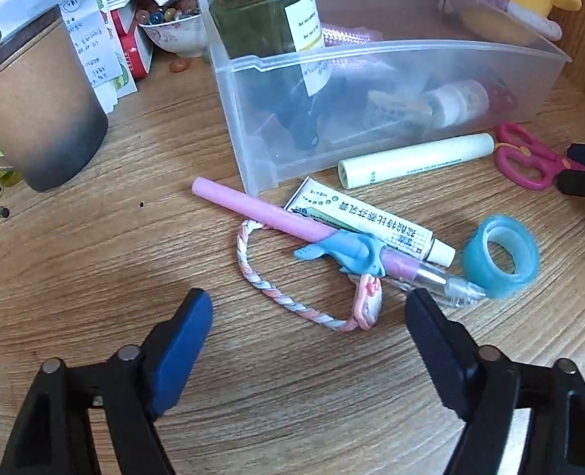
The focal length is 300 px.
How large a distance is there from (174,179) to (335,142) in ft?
0.311

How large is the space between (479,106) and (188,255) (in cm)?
19.1

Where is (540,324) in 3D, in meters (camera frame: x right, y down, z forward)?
(0.124, 0.048, 0.108)

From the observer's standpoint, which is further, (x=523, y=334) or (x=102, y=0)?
(x=102, y=0)

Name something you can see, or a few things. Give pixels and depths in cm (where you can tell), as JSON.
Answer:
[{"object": "clear plastic bin", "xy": [406, 61]}, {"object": "brown mug", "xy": [35, 105]}, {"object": "pink pen", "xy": [260, 212], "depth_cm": 13.8}, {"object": "pale tube", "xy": [415, 161], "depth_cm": 14.7}, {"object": "braided bracelet", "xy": [289, 304]}, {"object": "green jar", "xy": [268, 15], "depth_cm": 8.3}]

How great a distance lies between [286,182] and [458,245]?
0.096 m

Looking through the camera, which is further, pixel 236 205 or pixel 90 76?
pixel 90 76

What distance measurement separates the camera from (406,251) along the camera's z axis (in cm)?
12.3

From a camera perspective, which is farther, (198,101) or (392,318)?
(198,101)

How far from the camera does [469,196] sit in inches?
5.83

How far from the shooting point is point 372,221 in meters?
0.129

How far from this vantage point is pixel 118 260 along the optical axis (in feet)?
0.456

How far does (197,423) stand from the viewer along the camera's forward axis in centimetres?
10.1

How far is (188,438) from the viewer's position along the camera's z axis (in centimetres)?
9.7

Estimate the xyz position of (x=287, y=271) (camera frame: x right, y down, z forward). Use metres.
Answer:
(-0.002, 0.015, 0.133)

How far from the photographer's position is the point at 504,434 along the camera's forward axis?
0.133 feet

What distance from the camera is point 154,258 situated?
0.139m

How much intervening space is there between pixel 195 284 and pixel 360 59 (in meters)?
0.119
